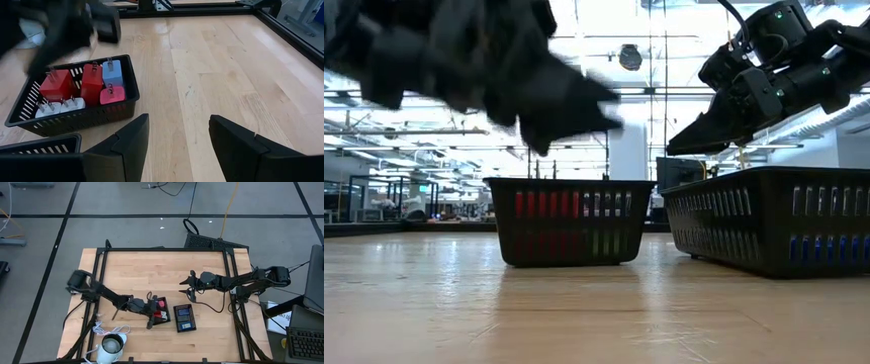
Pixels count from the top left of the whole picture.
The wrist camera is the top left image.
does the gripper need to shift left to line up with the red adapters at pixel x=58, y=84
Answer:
yes
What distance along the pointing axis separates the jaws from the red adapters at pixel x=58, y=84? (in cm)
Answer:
12 cm
